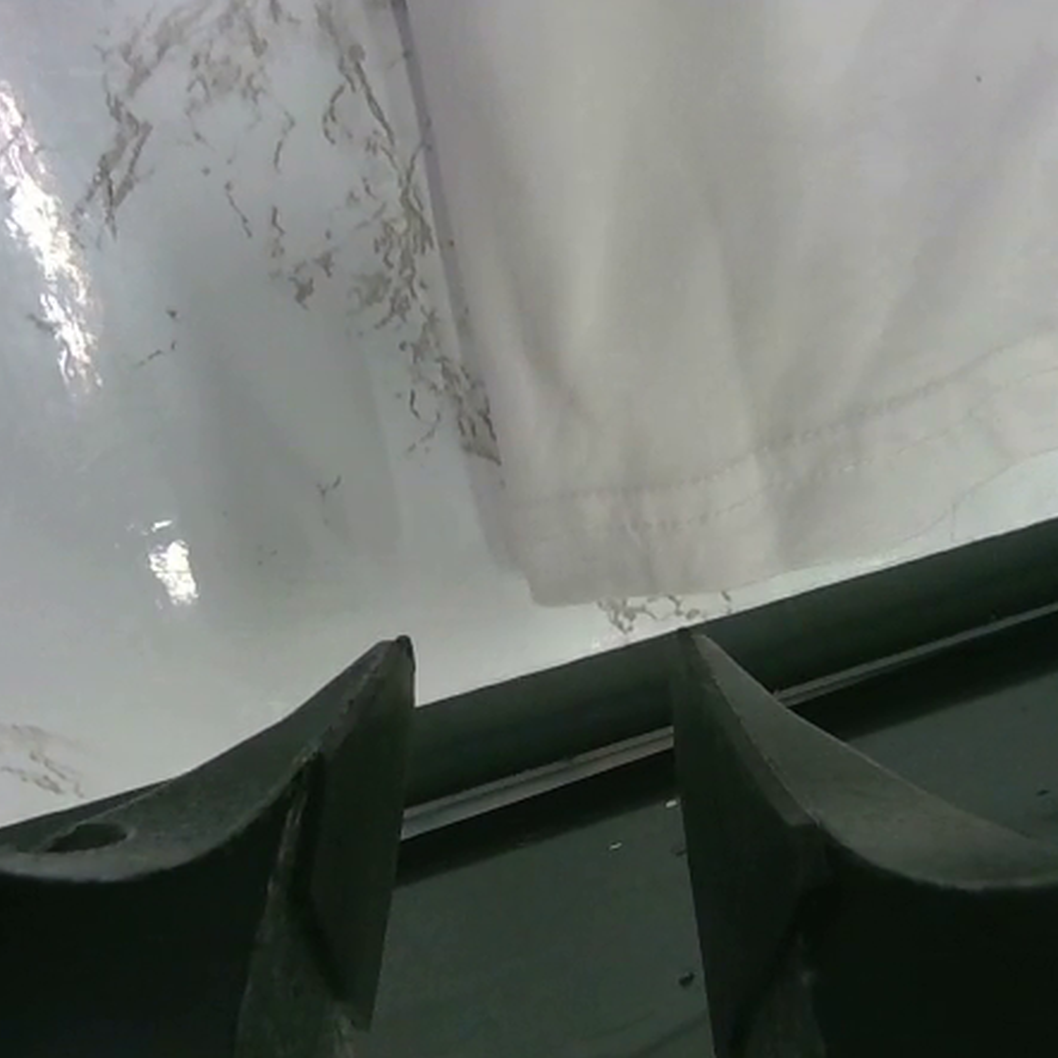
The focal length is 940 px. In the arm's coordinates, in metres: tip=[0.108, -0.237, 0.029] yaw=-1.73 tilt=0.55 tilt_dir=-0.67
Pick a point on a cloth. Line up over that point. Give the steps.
Cloth: pixel (825, 244)
Where the gripper would land: (504, 603)
Gap right in the picture ~ 0.055 m
Gap up in the picture ~ 0.061 m
Picture right, in the arm's axes = (cos(yaw), sin(yaw)) = (cos(-1.73), sin(-1.73)) = (-0.159, -0.987)
Picture up, in the arm's axes = (-sin(yaw), cos(yaw)) = (0.987, -0.159)
Move = gap right * picture right + gap up * picture up = 0.055 * (-0.159, -0.987) + 0.061 * (0.987, -0.159) = (0.051, -0.064) m
Goal = tip + move = (0.108, -0.237) + (0.051, -0.064) = (0.159, -0.301) m
Distance to move = sqrt(0.051**2 + (-0.064)**2) = 0.082 m
Lined up before moving (within 0.02 m)? 0.082 >= 0.02, so no
